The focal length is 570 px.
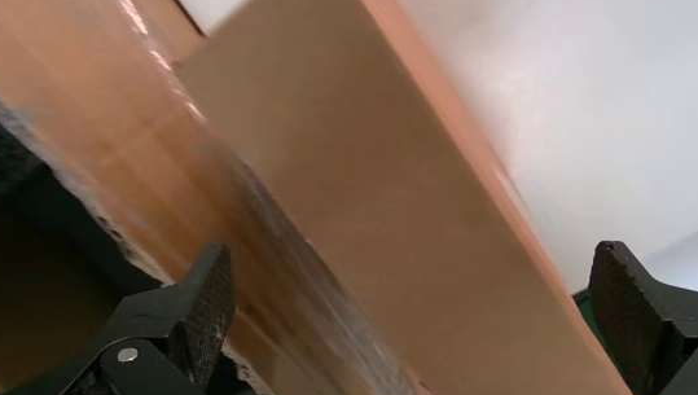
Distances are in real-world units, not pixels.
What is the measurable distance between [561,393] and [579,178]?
0.802 feet

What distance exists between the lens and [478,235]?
159 millimetres

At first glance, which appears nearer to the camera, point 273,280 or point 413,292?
point 413,292

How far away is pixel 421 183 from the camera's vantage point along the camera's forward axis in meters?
0.155

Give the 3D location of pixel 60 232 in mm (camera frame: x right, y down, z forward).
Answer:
(-254, 31, 502)

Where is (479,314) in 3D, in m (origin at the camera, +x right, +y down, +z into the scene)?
(0.040, 0.036, 0.171)

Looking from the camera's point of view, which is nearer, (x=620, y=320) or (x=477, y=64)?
(x=620, y=320)

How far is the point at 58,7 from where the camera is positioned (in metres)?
0.246

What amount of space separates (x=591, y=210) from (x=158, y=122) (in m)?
0.301

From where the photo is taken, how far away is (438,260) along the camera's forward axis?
6.48 inches

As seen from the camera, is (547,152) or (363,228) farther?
(547,152)

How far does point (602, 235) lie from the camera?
0.414 metres

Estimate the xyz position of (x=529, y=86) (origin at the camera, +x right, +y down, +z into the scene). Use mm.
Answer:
(116, -71, 362)

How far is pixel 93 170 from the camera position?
0.217 m

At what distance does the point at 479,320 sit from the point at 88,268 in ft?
1.476

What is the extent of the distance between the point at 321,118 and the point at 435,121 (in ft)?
0.098

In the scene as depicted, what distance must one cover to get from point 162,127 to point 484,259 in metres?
0.176

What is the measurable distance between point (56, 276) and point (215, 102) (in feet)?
1.391

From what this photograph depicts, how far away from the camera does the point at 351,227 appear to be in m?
0.163

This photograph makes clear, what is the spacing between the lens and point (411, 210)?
15.9 centimetres

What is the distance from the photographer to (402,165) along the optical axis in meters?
0.153
